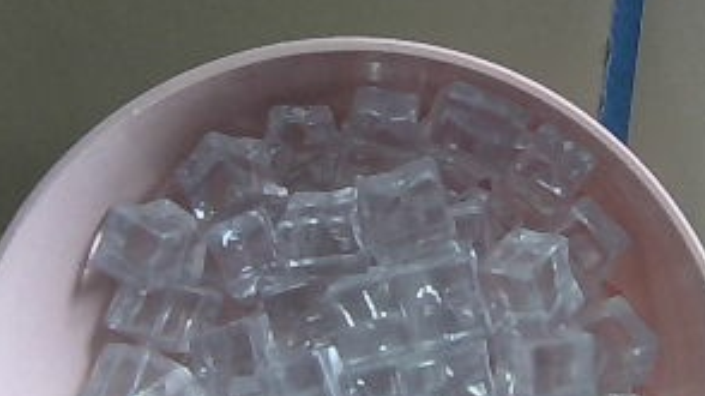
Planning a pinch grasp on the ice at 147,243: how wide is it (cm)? Roughly 3.1 centimetres.
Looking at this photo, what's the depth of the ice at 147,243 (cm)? It's about 32.2 centimetres away.
